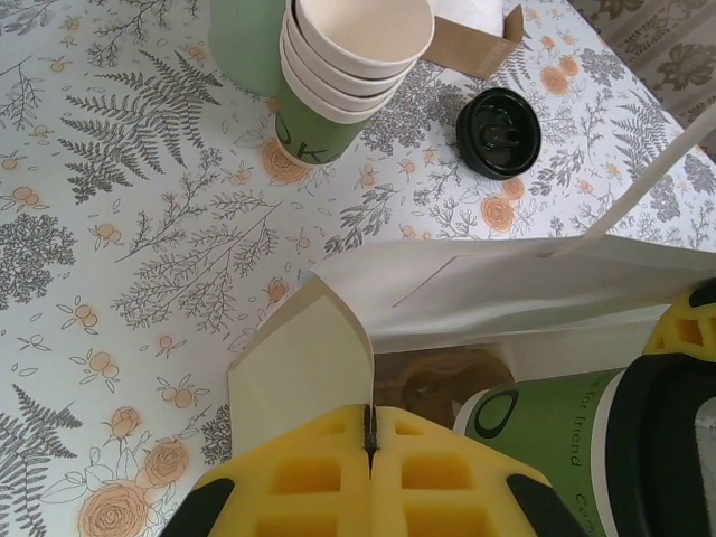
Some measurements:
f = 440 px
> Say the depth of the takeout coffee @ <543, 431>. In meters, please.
0.17 meters
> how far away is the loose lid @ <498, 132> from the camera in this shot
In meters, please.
0.45 meters
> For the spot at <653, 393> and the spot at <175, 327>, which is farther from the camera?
the spot at <175, 327>
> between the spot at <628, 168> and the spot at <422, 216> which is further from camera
the spot at <628, 168>
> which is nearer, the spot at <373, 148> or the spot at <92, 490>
the spot at <92, 490>
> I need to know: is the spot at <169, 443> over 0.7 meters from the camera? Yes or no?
no
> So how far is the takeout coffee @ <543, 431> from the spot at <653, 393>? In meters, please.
0.04 meters
